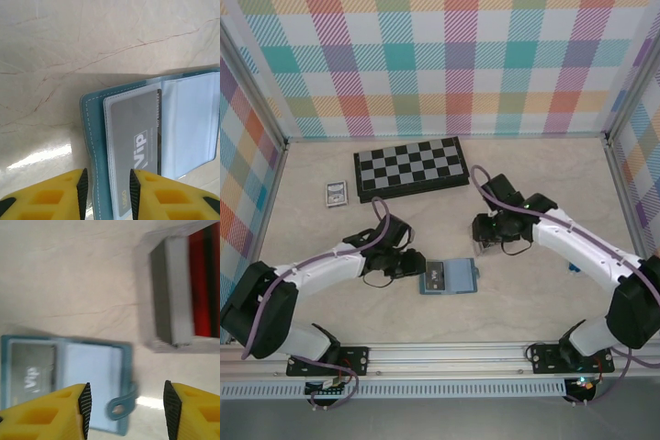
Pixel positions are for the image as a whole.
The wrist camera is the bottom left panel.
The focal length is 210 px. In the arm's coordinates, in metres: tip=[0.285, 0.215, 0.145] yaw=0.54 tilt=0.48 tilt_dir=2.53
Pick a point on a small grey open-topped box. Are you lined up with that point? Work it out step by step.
Small grey open-topped box: pixel (143, 288)
Going straight down, the gripper lands at: (152, 345)
Error right in the image: about -0.009 m
Error up in the image: about 0.061 m
Image right, in the arm's axes = (cos(yaw), sin(yaw)) = (cos(0.54), sin(0.54)) = (0.858, 0.514)
Image up, in the arm's axes = (-sin(yaw), cos(yaw)) = (-0.514, 0.858)
Move = error right * image right + error up * image up = -0.009 * (0.858, 0.514) + 0.061 * (-0.514, 0.858) = (-0.039, 0.048) m
Goal = tip + move = (0.285, 0.215) + (-0.039, 0.048) = (0.246, 0.263) m
Length of the move = sqrt((-0.039)^2 + 0.048^2) = 0.062 m
Lined up (within 0.02 m)? 0.062 >= 0.02, so no
